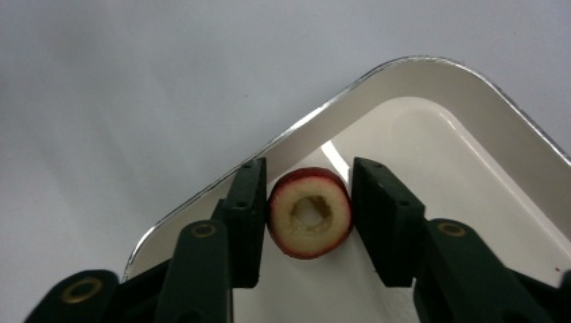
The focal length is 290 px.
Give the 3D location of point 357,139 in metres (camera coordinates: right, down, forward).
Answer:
(0.029, -0.009, 0.117)

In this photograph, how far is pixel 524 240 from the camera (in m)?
0.103

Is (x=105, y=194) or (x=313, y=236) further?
(x=105, y=194)

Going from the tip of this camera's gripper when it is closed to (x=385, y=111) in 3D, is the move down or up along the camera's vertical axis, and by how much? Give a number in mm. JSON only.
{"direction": "up", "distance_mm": 27}

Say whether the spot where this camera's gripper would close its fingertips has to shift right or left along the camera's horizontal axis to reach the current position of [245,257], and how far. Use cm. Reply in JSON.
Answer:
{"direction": "left", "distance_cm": 1.8}

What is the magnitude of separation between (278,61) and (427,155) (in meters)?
0.074

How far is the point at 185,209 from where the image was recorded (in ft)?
0.336

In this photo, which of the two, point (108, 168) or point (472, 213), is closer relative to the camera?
point (472, 213)

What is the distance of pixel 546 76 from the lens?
115mm

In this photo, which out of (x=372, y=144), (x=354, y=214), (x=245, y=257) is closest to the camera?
(x=245, y=257)

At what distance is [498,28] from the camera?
0.121m

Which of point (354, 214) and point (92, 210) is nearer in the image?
point (354, 214)

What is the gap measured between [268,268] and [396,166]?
6.3cm

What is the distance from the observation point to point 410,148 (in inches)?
4.48

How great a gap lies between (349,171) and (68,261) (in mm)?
123

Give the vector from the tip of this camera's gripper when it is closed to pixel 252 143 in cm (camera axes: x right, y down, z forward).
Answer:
(-2.2, -1.4, 1.1)

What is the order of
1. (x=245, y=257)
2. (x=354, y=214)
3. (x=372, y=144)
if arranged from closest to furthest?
(x=245, y=257)
(x=354, y=214)
(x=372, y=144)

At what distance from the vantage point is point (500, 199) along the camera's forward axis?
0.349 ft

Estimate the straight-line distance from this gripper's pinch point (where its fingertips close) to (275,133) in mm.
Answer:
25

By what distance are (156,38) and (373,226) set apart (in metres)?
0.129

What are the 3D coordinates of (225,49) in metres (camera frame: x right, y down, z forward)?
(-0.027, -0.051, 0.134)

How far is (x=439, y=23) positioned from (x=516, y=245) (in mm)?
93

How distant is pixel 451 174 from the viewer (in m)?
0.110

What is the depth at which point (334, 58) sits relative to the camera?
0.127 m

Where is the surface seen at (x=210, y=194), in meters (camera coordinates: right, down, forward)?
(-0.025, 0.011, 0.099)

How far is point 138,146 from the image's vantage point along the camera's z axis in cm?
12.9

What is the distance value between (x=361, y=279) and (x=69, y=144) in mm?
139
